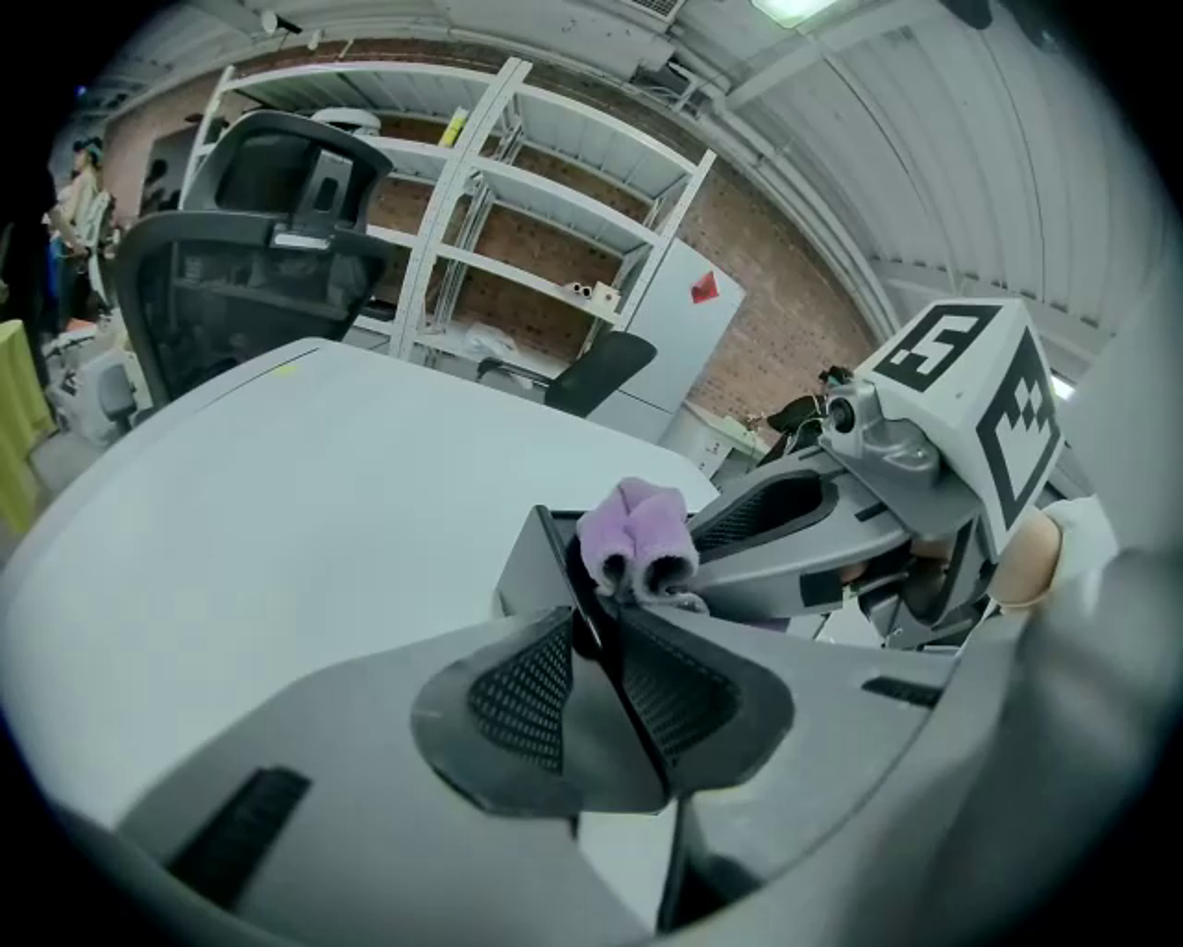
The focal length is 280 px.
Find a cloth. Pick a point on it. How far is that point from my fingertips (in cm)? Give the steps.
Where the fingertips would meet: at (613, 597), depth: about 11.0 cm
Cloth: at (638, 539), depth: about 10.1 cm
Ahead = object depth - fingertip depth = 10.1 - 11.0 = -0.9 cm
Right of the fingertips: about 0.9 cm
Down from the fingertips: about -2.8 cm
Distance = sqrt(ahead^2 + right^2 + down^2) = sqrt((-0.9)^2 + 0.9^2 + (-2.8)^2) = 3.1 cm
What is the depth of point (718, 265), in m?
1.716
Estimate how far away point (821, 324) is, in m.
2.057
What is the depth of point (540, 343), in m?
1.861
